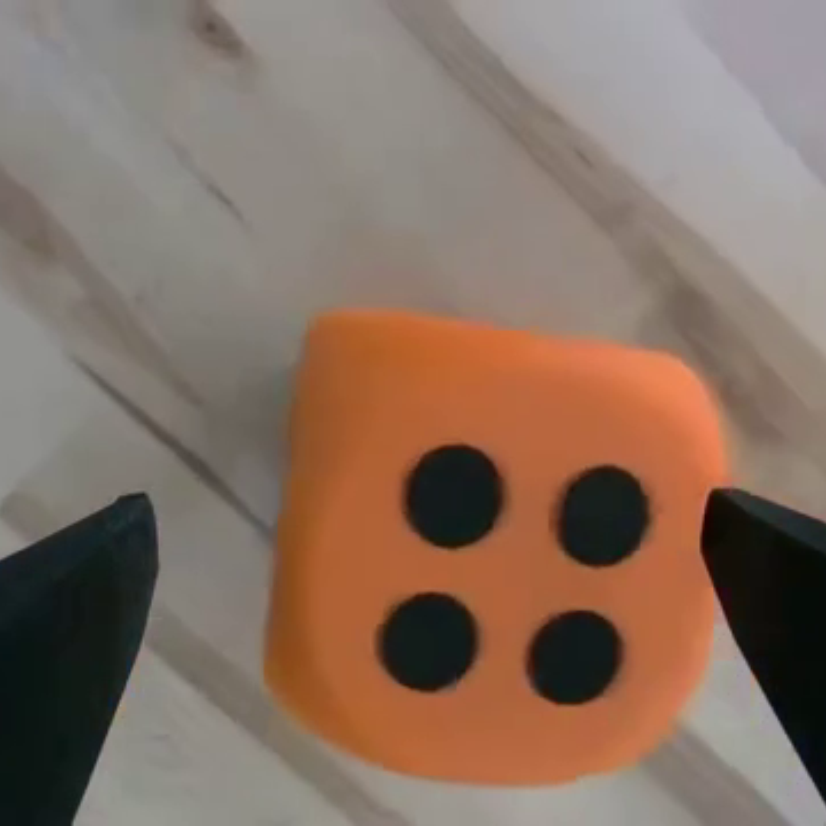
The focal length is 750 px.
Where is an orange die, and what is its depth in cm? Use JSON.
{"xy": [492, 597], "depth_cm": 12.3}
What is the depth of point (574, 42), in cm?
19.2
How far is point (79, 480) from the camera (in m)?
0.193
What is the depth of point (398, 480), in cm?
12.0
